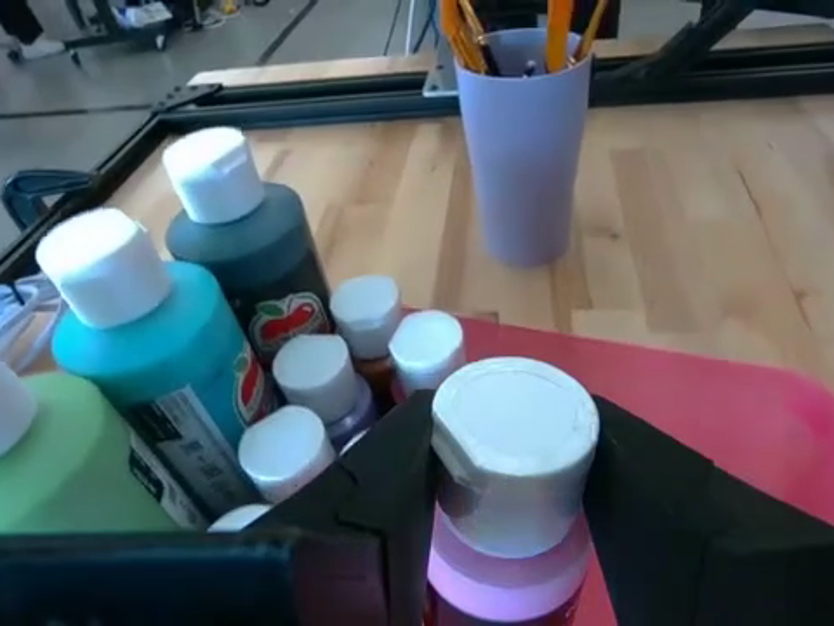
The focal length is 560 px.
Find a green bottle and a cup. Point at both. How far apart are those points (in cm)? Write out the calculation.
Green bottle: pixel (23, 459), depth ~ 12.8 cm
Cup: pixel (522, 112), depth ~ 29.9 cm
Gap in the image plane ~ 19.6 cm
Depth gap = 29.9 - 12.8 = 17.1 cm
Distance = sqrt(gap in the image plane**2 + depth gap**2) = sqrt(19.6**2 + 17.1**2) = 26.0 cm
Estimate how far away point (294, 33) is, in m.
3.615
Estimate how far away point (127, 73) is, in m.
3.392
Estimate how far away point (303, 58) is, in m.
3.283
